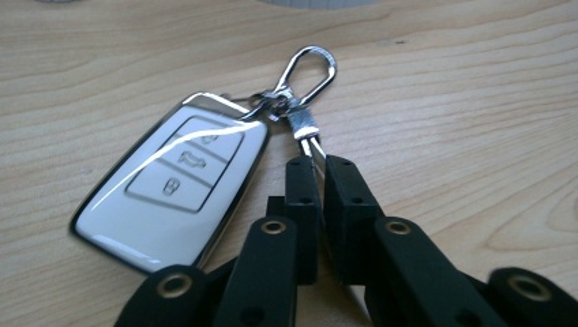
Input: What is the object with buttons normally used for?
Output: Locking and unlocking a car
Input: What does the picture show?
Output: A black gripper is closed near the metal clip of a white car key fob lying on a light wood-grain surface.
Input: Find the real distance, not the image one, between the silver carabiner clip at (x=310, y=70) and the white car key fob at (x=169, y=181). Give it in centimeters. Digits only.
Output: 8.6
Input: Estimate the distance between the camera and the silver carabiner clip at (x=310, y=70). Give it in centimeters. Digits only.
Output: 14.5
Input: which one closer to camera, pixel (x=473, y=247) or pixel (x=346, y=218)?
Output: pixel (x=346, y=218)
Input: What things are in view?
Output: Car key fob, metal clip, black gripper, wood-grain surface
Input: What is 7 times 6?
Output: 42
